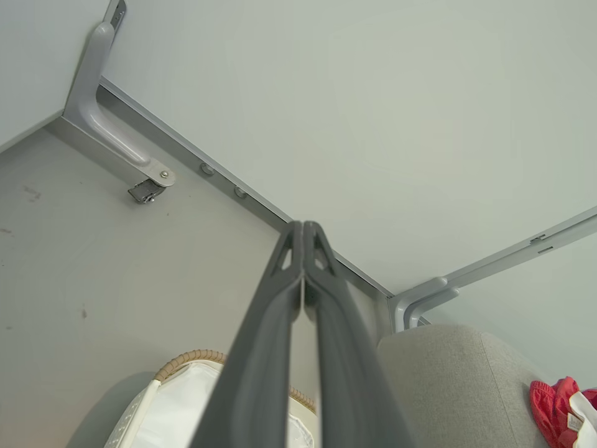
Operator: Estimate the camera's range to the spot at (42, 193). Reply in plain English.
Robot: Estimated at 0.464 meters.
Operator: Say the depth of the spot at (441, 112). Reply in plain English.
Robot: Close to 0.539 meters.
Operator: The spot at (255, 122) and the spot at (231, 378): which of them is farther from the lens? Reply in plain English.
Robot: The spot at (255, 122).
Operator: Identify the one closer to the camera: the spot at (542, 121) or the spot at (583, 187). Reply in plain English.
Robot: The spot at (542, 121) is closer.
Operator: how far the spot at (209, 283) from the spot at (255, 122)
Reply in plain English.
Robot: Roughly 0.329 meters.
